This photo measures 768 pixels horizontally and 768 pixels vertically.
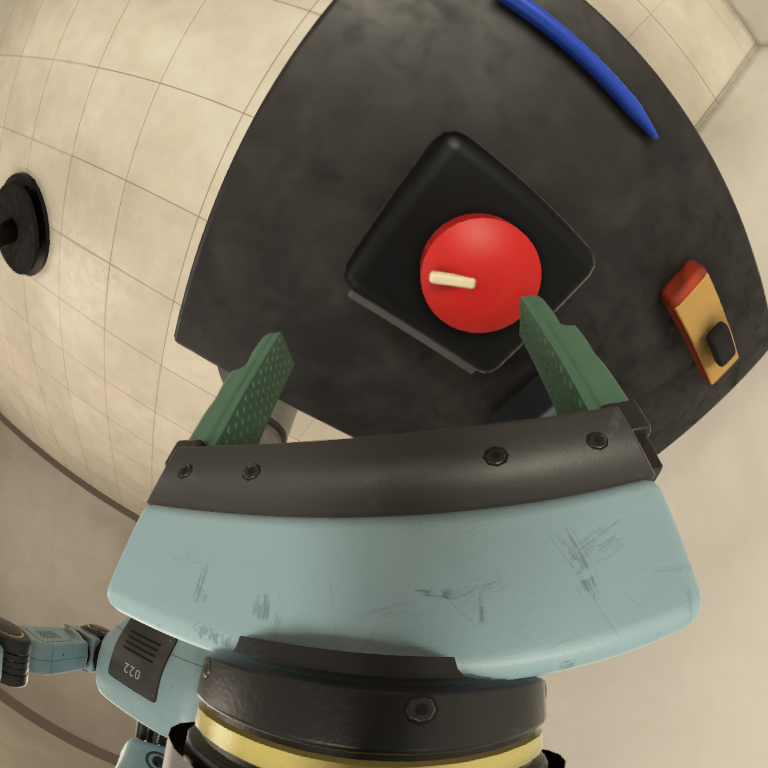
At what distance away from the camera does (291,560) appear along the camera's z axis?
4.8 cm

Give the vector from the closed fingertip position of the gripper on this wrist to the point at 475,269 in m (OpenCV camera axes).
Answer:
(0.039, -0.033, 0.007)

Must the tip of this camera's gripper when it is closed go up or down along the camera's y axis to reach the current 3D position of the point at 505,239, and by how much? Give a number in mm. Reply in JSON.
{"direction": "up", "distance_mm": 48}

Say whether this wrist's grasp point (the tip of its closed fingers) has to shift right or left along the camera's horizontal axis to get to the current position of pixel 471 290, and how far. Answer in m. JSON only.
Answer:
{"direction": "right", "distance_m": 0.038}

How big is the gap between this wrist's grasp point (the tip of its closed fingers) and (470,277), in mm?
49

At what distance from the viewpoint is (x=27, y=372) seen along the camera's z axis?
5.745 ft

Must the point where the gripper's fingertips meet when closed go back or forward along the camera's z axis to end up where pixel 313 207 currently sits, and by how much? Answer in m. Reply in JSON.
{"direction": "forward", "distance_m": 0.073}

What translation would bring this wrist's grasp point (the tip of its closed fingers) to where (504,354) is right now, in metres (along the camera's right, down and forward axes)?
(0.075, 0.004, 0.067)

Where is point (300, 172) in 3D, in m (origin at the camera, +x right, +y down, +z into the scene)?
(-0.061, -0.155, 0.207)

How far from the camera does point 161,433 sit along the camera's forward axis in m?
1.958

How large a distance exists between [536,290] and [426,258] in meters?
0.064

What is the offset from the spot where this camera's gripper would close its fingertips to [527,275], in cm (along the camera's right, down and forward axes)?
(6.9, -3.3, 0.9)

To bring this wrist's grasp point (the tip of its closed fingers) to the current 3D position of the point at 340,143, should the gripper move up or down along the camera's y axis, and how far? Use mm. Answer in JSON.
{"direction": "up", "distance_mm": 145}

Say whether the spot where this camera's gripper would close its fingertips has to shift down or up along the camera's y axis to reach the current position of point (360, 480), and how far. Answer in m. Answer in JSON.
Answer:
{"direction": "down", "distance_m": 0.042}

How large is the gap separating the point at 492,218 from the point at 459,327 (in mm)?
65

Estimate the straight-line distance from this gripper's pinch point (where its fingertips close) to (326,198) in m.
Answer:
0.141

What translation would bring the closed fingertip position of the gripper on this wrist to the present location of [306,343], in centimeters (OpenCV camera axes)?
(-7.8, -1.3, 15.0)

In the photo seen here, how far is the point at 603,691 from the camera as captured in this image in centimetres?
35.9

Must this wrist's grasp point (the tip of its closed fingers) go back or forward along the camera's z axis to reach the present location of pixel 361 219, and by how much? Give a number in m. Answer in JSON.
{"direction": "forward", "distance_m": 0.078}

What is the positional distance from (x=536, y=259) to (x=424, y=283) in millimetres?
63
